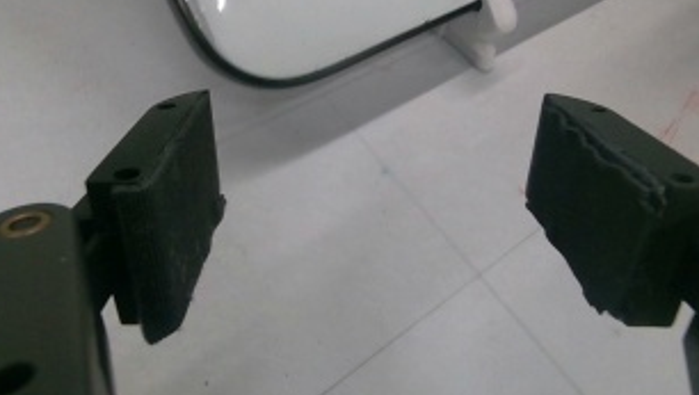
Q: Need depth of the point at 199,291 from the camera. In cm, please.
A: around 15.3 cm
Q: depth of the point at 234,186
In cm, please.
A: around 17.4 cm
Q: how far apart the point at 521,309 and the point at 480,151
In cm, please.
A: around 6.3 cm
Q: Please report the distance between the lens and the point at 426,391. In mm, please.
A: around 147 mm
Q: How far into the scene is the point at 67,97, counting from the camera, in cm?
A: around 18.4 cm
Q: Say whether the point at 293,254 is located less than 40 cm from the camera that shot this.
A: yep
